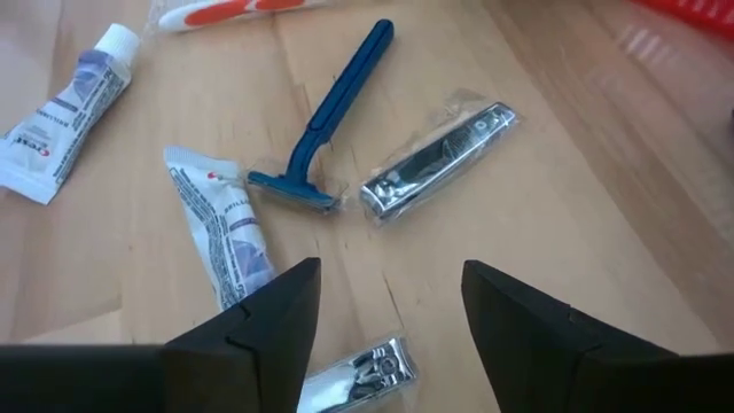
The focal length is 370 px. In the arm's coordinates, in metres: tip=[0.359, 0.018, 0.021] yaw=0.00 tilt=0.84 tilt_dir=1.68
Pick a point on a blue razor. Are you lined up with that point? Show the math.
Blue razor: pixel (327, 121)
Where the gripper would land, going straight down: (403, 299)
Gap right in the image ≈ -0.028 m
Gap up in the image ≈ 0.074 m
Image right, in the arm's axes = (cos(yaw), sin(yaw)) = (cos(0.00), sin(0.00)) = (1.000, 0.000)
Image up, in the arm's axes = (-sin(yaw), cos(yaw)) = (0.000, 1.000)
Move = gap right × image right + gap up × image up = -0.028 × (1.000, 0.000) + 0.074 × (0.000, 1.000) = (-0.028, 0.074) m
New position = tip + move = (0.359, 0.018) + (-0.028, 0.074) = (0.331, 0.092) m
Distance to move = √((-0.028)² + 0.074²) = 0.079 m
Lined up (within 0.02 m)? 0.079 ≥ 0.02, so no
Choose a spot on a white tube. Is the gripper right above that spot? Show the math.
White tube: pixel (224, 234)
Where the gripper would land, going straight down: (403, 299)
Gap right in the image ≈ -0.063 m
Gap up in the image ≈ 0.020 m
Image right, in the arm's axes = (cos(yaw), sin(yaw)) = (cos(0.00), sin(0.00)) = (1.000, 0.000)
Image up, in the arm's axes = (-sin(yaw), cos(yaw)) = (0.000, 1.000)
Move = gap right × image right + gap up × image up = -0.063 × (1.000, 0.000) + 0.020 × (0.000, 1.000) = (-0.063, 0.020) m
New position = tip + move = (0.359, 0.018) + (-0.063, 0.020) = (0.296, 0.038) m
Distance to move = √((-0.063)² + 0.020²) = 0.066 m
Lined up (within 0.02 m)? 0.066 ≥ 0.02, so no
